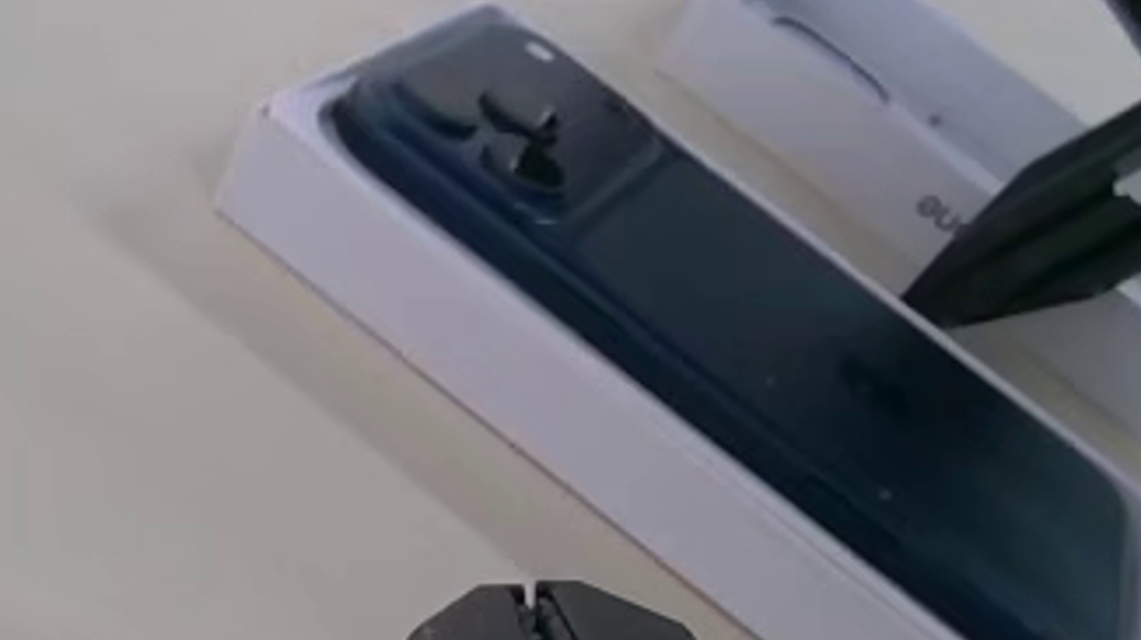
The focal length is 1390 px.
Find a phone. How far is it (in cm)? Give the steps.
Position in the image: (677, 320)
Opposite edges: (392, 53), (1125, 625)
Size in pixels = √((1125 − 392)² + (625 − 53)²) = 930 px
Actual size ≈ 16.0 cm
Depth = focal length × actual size / size in pixels = 1390 × 16.0 / 930 = 23.9 cm
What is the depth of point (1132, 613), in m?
0.239
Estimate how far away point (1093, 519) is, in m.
0.248
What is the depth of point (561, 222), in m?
0.232
